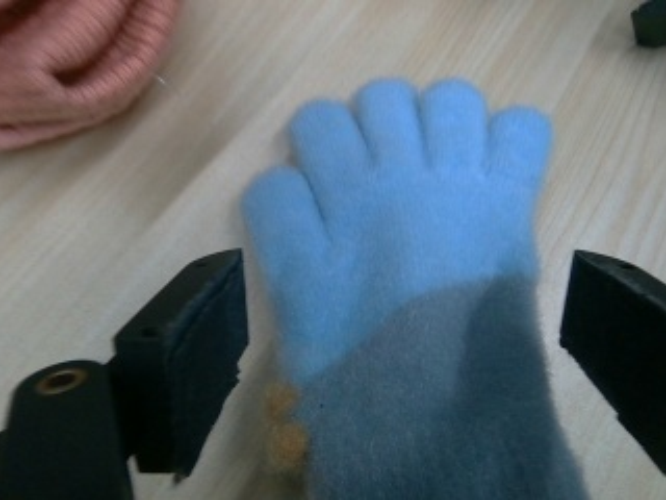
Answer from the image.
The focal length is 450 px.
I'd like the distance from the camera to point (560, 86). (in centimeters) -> 16.1 cm or so.
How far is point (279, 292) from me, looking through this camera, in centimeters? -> 10.7 cm.
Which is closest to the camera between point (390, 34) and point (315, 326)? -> Point (315, 326) is closer to the camera.
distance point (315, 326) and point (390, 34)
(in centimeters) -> Around 11.6 cm, point to point.
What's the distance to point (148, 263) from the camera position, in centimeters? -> Roughly 13.2 cm.
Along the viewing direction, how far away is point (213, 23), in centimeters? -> That's 16.0 cm.
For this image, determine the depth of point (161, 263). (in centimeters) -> The depth is 13.2 cm.
